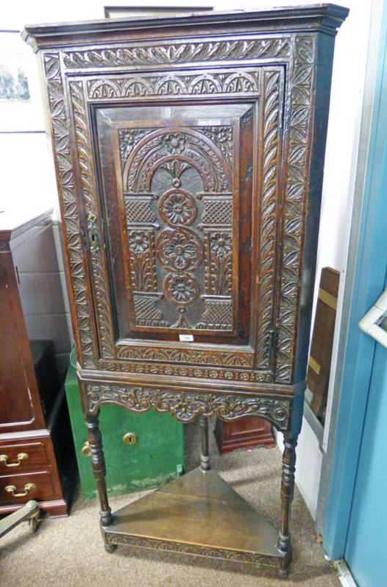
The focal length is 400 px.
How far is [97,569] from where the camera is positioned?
1490 millimetres

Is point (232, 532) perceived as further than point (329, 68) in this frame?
Yes

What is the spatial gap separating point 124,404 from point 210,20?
3.61 ft

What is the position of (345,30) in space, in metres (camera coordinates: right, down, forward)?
(0.49, -0.85, 1.28)

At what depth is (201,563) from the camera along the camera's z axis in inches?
59.7

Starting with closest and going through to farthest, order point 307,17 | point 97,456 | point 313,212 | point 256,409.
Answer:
1. point 307,17
2. point 313,212
3. point 256,409
4. point 97,456

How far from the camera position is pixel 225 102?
973 millimetres

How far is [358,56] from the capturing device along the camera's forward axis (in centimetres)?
120

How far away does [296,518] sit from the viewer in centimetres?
167

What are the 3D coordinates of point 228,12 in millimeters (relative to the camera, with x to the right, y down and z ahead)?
(77, -622, 876)

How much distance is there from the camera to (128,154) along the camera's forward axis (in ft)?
3.47

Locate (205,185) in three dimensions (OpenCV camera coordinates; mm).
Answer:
(32, -284, 1043)

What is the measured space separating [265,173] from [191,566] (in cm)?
145

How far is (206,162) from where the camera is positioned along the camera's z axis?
102 cm

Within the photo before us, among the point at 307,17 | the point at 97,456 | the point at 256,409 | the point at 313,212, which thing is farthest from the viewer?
the point at 97,456

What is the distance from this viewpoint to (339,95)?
135cm

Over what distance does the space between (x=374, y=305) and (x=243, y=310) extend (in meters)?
0.39

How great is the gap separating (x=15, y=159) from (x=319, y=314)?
1.53m

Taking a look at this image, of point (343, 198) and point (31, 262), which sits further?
point (31, 262)

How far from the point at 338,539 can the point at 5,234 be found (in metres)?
1.60

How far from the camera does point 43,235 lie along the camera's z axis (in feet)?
5.94

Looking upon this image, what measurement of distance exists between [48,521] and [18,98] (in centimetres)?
186

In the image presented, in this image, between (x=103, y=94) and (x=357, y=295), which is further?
(x=357, y=295)
